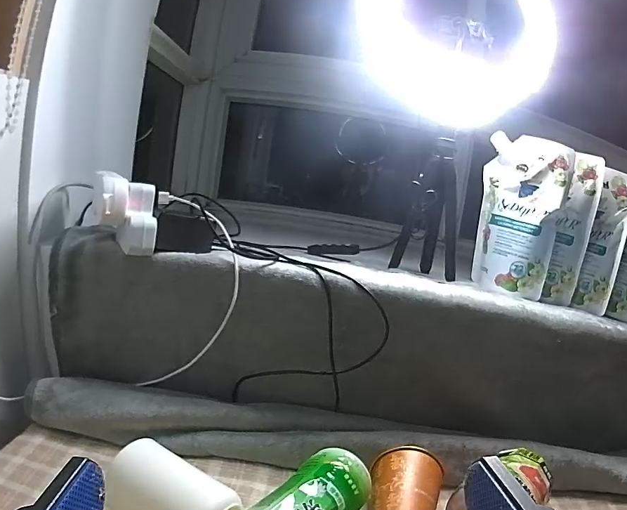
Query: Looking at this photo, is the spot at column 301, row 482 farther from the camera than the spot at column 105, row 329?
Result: No.
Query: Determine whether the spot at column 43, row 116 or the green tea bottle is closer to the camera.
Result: Should be the green tea bottle.
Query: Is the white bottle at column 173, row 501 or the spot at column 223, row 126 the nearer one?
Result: That would be the white bottle at column 173, row 501.
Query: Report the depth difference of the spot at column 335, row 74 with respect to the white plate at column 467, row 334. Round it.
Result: I can't tell, because I don't see any white plate.
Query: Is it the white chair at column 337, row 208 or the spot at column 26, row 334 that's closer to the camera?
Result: I can't tell, because I don't see any white chair.
